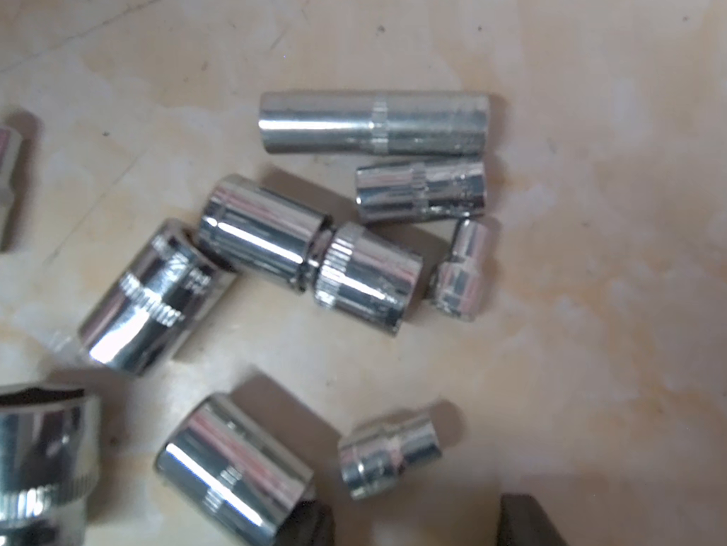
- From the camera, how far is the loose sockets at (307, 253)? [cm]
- Roughly 9 centimeters
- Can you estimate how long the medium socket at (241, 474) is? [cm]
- Roughly 3 centimeters
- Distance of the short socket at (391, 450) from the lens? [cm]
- Roughly 10 centimeters
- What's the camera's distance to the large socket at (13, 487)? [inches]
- Roughly 3 inches
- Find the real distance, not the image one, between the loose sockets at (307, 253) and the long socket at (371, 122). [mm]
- Roughly 28 millimeters
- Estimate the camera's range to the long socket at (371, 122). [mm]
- Roughly 97 millimeters
